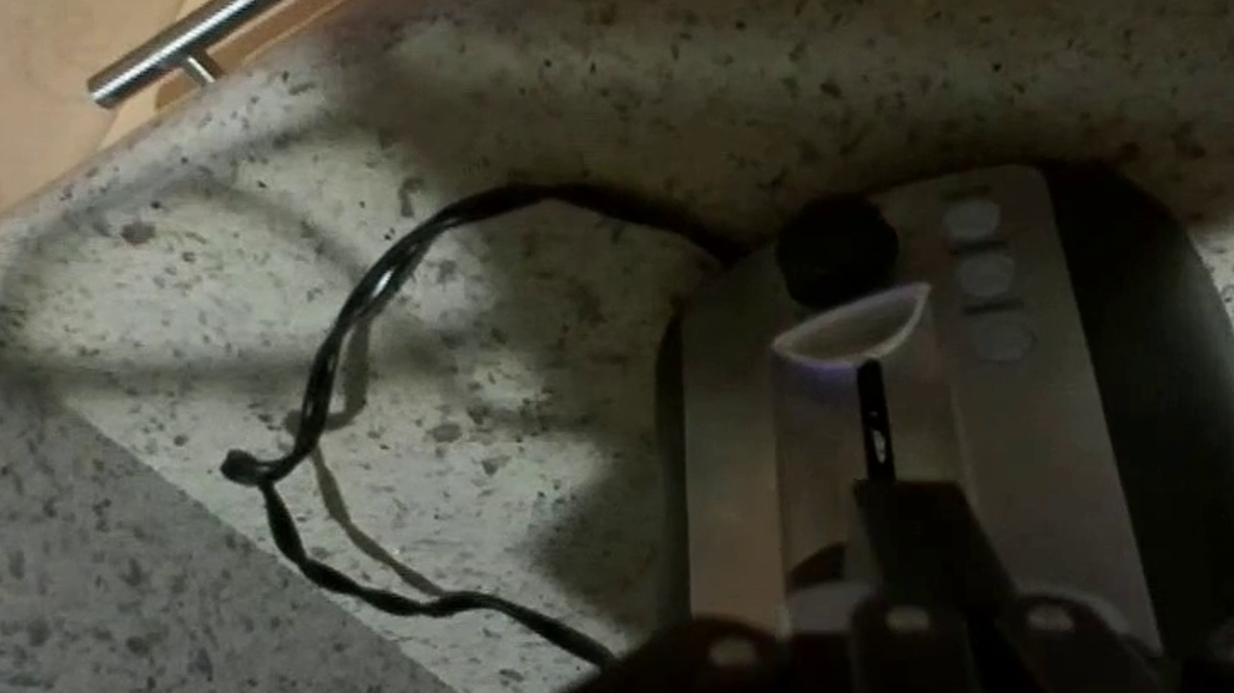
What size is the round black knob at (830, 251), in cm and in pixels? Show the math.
Actual size ≈ 2.9 cm
Opposite edges: (779, 269), (895, 230)
Apparent size = √((895 - 779)² + (269 - 230)²) = 122 px
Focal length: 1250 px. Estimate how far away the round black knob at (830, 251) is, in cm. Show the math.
Depth = focal length · actual size / apparent size = 1250 · 2.9 / 122 = 29.7 cm
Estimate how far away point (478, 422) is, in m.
0.41
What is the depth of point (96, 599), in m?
0.39
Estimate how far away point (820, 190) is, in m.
0.34
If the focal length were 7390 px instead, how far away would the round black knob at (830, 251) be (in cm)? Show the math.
Depth = focal length · actual size / apparent size = 7390 · 2.9 / 122 = 175.7 cm
